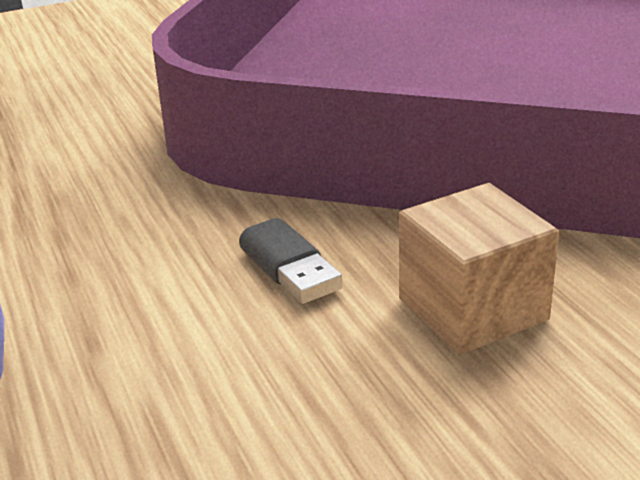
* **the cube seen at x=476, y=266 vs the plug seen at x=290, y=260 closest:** cube
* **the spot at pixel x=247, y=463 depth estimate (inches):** 7.8
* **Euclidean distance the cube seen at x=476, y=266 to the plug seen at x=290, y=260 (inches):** 2.2
